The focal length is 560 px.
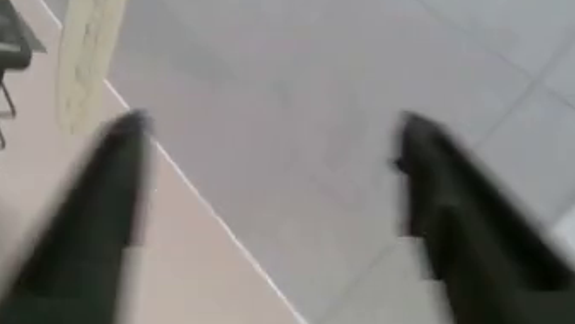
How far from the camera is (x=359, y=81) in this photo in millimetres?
680

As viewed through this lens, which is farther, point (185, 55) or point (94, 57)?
point (185, 55)

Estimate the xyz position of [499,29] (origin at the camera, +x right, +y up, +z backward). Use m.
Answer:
(0.215, 0.136, -0.586)

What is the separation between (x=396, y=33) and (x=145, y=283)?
39.2 centimetres

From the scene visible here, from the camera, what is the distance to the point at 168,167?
2.310 feet

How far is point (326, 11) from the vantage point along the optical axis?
70.1cm

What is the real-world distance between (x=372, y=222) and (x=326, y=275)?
9.5 cm

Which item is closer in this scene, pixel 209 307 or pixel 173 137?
pixel 209 307

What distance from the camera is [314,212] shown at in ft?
2.386

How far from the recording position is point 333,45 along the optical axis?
69.7 centimetres

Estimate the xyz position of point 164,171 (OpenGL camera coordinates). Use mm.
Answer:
(-156, -12, -691)

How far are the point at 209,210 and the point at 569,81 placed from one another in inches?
16.06

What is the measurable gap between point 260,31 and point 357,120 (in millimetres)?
195

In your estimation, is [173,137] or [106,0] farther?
[173,137]

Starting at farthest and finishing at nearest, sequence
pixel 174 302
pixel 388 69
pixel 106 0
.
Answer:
pixel 388 69 > pixel 174 302 > pixel 106 0

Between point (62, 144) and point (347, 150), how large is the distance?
0.340 meters

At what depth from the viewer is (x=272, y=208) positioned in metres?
0.757

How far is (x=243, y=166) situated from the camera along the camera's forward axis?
0.783 metres

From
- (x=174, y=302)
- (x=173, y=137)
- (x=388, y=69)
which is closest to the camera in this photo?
(x=174, y=302)

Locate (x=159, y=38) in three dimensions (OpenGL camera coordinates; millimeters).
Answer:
(-210, 202, -884)

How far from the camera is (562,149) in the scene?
0.560m

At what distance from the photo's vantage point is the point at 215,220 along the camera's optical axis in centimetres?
66.8

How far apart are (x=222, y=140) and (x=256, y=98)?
0.087 m
